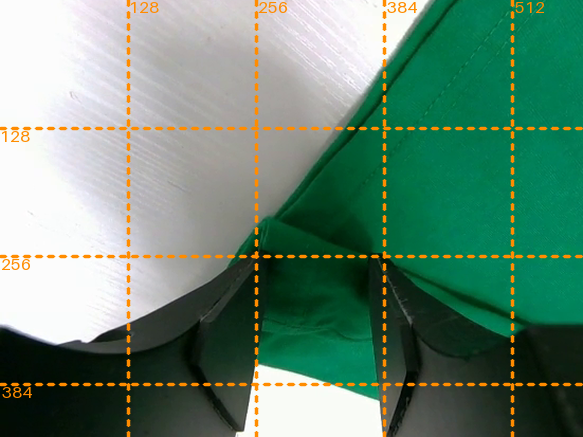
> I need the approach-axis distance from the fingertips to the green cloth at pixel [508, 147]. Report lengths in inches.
Approximately 0.8 inches.
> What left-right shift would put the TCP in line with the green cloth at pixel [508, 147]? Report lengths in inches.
Right 2.4 inches.
